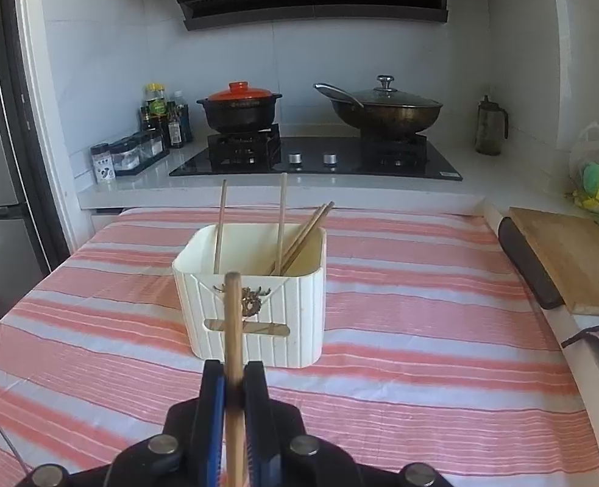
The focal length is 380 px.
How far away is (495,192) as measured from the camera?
0.789m

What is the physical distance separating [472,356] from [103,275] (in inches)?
23.74

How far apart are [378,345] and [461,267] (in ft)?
0.844

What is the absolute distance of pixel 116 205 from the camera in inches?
35.15

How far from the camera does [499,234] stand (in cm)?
65.5

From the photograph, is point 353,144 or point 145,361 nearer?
point 145,361

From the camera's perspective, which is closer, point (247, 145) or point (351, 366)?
point (351, 366)

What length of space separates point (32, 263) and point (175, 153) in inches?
23.81

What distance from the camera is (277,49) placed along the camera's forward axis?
1.203m

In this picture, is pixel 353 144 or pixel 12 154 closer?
pixel 12 154

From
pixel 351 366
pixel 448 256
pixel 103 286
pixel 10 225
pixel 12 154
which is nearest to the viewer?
pixel 351 366

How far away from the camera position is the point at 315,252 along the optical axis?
0.441 metres

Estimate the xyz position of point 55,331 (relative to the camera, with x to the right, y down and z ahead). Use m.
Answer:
(-0.360, 0.129, 0.462)

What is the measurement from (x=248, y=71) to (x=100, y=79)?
0.527 m

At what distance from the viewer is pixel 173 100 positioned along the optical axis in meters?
1.210

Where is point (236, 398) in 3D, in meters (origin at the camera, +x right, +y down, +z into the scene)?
(-0.019, 0.049, 0.110)

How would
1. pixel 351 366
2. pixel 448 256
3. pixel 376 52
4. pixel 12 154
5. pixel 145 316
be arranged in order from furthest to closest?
pixel 376 52 > pixel 12 154 > pixel 448 256 > pixel 145 316 > pixel 351 366

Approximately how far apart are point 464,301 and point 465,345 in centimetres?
9.7

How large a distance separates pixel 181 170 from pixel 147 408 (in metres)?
0.733

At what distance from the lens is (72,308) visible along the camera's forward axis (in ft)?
1.678

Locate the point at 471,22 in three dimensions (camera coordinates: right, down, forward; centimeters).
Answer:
(64.2, -77.4, 105.9)

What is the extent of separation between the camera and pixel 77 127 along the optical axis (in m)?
0.872

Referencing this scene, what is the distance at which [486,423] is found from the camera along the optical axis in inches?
13.01
